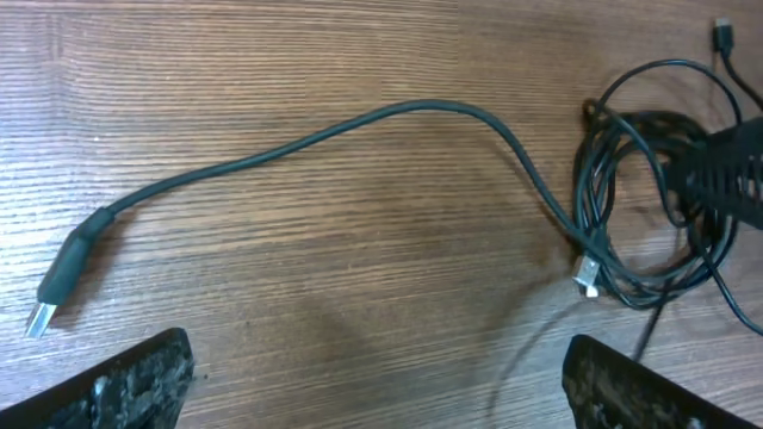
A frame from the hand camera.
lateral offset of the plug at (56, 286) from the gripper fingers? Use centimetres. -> 12 centimetres left, roughly.
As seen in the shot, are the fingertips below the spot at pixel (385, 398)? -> No.
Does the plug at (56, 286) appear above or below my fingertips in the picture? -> In the picture, the plug at (56, 286) is above the fingertips.
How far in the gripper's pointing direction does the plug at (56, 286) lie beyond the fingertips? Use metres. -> Approx. 0.04 metres.
